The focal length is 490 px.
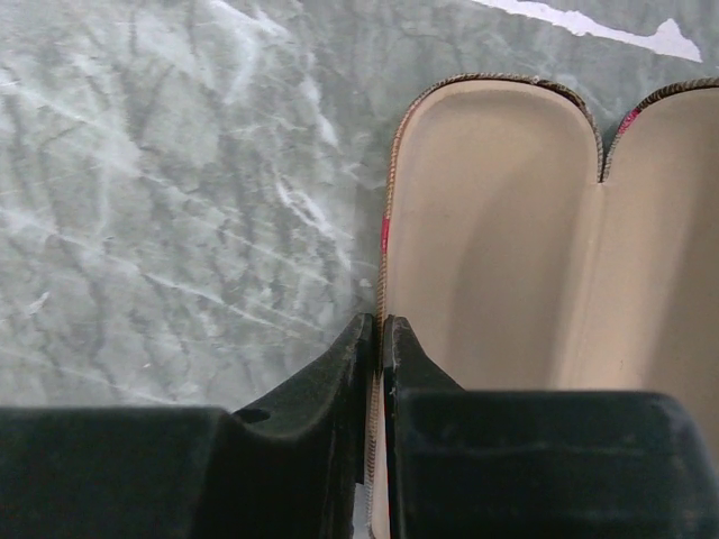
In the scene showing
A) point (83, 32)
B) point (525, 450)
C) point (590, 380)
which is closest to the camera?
point (525, 450)

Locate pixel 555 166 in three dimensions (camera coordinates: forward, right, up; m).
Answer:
(0.136, 0.057, 0.030)

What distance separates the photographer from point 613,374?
13.0 cm

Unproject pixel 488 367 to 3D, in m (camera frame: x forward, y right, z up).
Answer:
(0.154, 0.042, -0.032)

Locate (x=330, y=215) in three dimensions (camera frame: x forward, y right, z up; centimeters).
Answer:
(14.1, -0.8, 1.6)

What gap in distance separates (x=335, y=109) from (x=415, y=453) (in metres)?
0.115

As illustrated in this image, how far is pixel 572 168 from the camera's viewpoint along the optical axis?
135 mm

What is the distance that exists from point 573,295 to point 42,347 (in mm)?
150

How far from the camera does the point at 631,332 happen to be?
0.406 ft

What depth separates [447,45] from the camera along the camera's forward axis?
133 mm

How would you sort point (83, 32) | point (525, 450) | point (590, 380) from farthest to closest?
1. point (590, 380)
2. point (83, 32)
3. point (525, 450)

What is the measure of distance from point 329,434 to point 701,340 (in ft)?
0.280

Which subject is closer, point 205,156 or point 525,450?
point 525,450

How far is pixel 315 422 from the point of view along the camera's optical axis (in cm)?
6.8

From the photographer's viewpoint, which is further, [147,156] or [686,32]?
[686,32]

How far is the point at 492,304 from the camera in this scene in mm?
149

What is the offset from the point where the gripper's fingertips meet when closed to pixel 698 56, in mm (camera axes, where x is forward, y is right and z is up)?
(1, 105, 88)

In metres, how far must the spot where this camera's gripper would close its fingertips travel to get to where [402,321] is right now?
0.018

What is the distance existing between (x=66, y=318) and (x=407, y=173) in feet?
0.325

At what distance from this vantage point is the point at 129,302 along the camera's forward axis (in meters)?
0.137

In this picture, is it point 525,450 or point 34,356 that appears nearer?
point 525,450

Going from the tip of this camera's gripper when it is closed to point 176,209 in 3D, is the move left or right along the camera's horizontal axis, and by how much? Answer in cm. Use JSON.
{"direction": "left", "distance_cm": 5.4}

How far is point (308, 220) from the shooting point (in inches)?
5.51

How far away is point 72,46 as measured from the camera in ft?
0.381

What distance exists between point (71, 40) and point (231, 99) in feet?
0.118
